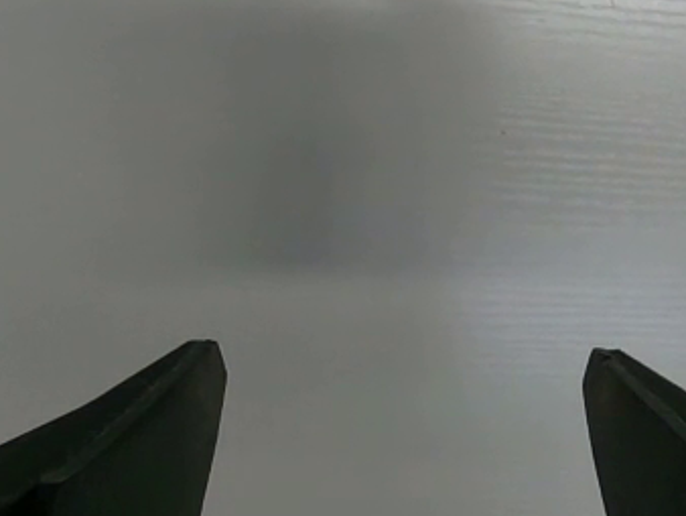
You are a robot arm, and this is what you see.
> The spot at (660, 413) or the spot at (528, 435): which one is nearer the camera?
It looks like the spot at (660, 413) is nearer.
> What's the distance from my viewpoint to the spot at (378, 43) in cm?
29.1 centimetres.
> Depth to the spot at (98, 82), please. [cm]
About 30.5 centimetres.
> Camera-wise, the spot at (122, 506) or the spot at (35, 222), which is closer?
The spot at (122, 506) is closest.
